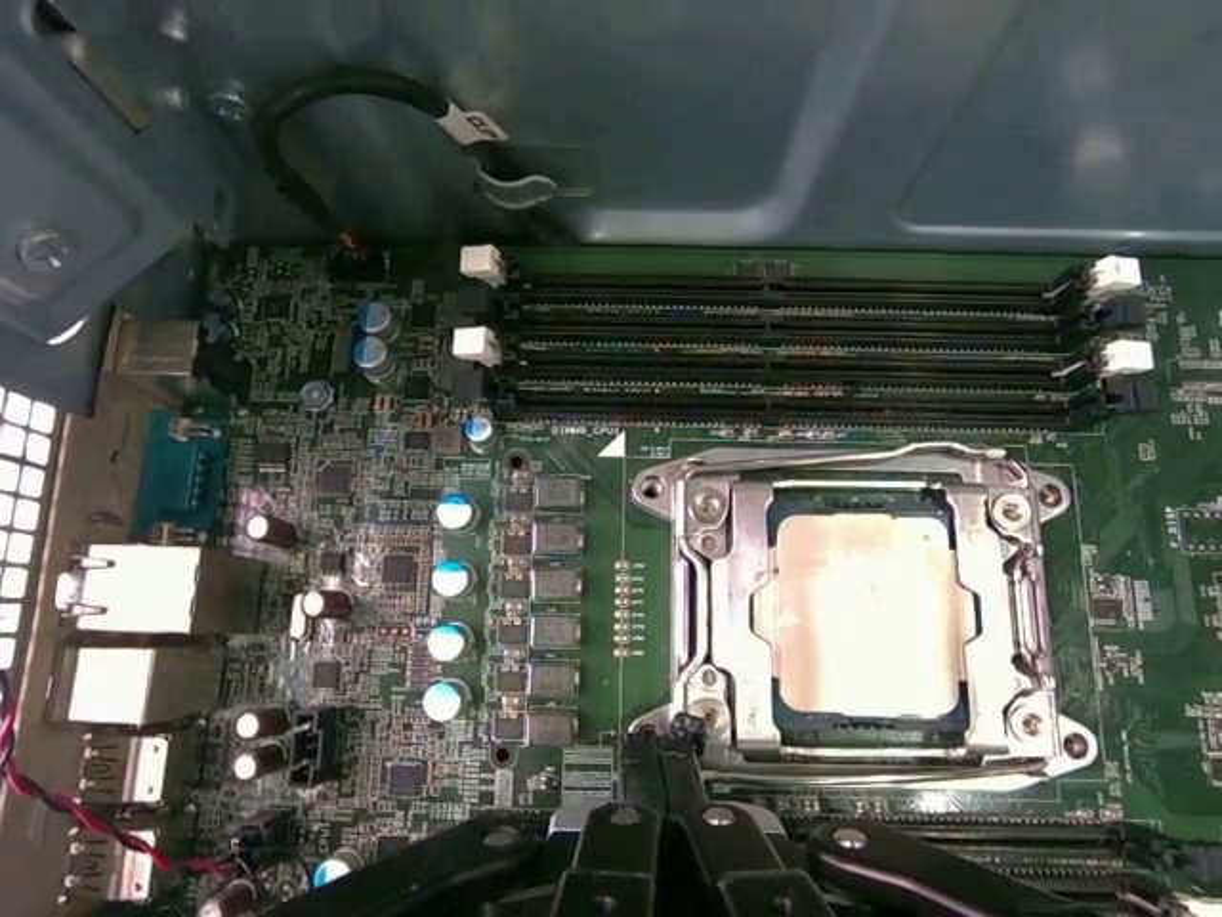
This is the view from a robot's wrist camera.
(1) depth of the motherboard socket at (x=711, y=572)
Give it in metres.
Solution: Approximately 0.171 m.
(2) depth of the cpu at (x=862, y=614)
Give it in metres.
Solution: Approximately 0.166 m.
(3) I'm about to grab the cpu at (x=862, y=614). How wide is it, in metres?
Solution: Approximately 0.046 m.
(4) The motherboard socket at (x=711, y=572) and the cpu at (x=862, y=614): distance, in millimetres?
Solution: Approximately 34 mm.
